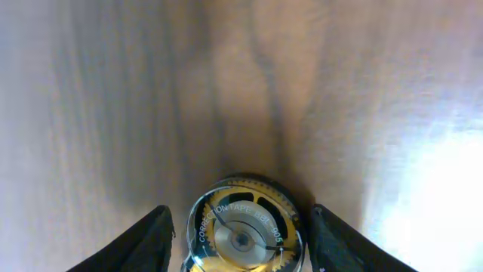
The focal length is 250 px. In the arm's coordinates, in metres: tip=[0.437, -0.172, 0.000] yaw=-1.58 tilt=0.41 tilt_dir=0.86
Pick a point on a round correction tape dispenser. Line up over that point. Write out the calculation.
Round correction tape dispenser: at (245, 226)
Spot straight below the gripper: (238, 224)
Error right in the picture ~ 0.005 m
Error up in the picture ~ 0.003 m
Picture right, in the arm's axes = (cos(yaw), sin(yaw)) = (cos(-1.58), sin(-1.58)) = (-0.009, -1.000)
Picture up, in the arm's axes = (-sin(yaw), cos(yaw)) = (1.000, -0.009)
Move = error right * picture right + error up * picture up = 0.005 * (-0.009, -1.000) + 0.003 * (1.000, -0.009) = (0.003, -0.005) m
Target = tip + move = (0.437, -0.172) + (0.003, -0.005) = (0.440, -0.177) m
Length of the move = sqrt(0.003**2 + (-0.005)**2) = 0.006 m
Lined up before the move (within 0.02 m)? 0.006 < 0.02, so yes
